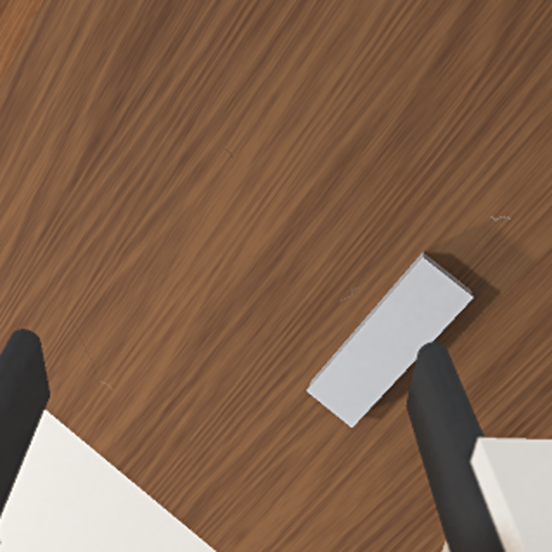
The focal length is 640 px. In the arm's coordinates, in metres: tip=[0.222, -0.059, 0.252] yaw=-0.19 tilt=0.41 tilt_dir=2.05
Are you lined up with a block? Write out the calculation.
Block: at (390, 340)
Where the gripper would land: (351, 233)
Gap right in the image ≈ 0.023 m
Gap up in the image ≈ -0.044 m
Image right, in the arm's axes = (cos(yaw), sin(yaw)) = (cos(-0.19), sin(-0.19)) = (0.982, -0.189)
Image up, in the arm's axes = (-sin(yaw), cos(yaw)) = (0.189, 0.982)
Move = gap right * image right + gap up * image up = 0.023 * (0.982, -0.189) + (-0.044) * (0.189, 0.982) = (0.014, -0.048) m
Goal = tip + move = (0.222, -0.059) + (0.014, -0.048) = (0.236, -0.107) m
Length of the move = sqrt(0.014^2 + (-0.048)^2) = 0.050 m
Lined up (within 0.02 m)? 0.050 >= 0.02, so no
